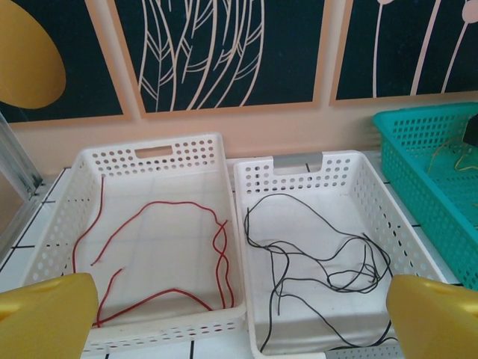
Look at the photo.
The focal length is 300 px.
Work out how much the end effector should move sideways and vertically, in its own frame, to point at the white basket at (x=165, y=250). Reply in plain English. You'd move 11.2 cm to the left and 22.0 cm down.
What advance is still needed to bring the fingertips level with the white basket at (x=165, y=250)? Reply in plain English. It's 28.2 cm.
